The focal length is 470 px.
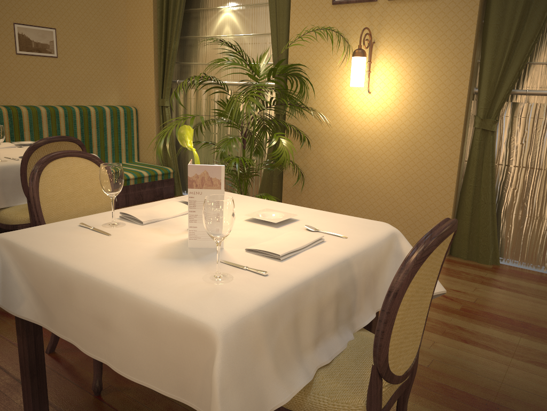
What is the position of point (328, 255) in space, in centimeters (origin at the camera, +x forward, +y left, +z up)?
(153, -18, -16)

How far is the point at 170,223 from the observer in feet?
5.95

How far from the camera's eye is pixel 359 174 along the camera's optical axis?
4.22 m

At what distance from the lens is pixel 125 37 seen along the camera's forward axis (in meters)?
5.68

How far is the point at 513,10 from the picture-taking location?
334cm

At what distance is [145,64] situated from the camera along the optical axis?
5.59 meters

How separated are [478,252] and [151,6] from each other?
4300 mm

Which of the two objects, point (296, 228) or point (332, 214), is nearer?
point (296, 228)

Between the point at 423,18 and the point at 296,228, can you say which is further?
the point at 423,18

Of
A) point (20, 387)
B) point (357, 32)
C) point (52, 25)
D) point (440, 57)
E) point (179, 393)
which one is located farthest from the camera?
point (52, 25)

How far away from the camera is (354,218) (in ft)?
6.53

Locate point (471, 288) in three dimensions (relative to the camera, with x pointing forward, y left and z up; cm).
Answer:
(325, -136, -57)

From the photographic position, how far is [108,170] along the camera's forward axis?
5.50ft

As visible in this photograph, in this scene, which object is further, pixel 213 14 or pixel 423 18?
pixel 213 14

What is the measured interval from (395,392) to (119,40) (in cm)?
538

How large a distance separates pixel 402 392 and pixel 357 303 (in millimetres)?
306

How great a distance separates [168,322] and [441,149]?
317 cm

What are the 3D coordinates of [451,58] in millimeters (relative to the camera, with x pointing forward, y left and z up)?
(3618, -1357, 1120)

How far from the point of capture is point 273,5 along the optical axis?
4474 millimetres

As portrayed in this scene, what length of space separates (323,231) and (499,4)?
265 cm

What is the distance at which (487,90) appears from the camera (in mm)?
3521

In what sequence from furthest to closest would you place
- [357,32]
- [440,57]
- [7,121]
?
[7,121], [357,32], [440,57]

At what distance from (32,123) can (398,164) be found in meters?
3.59
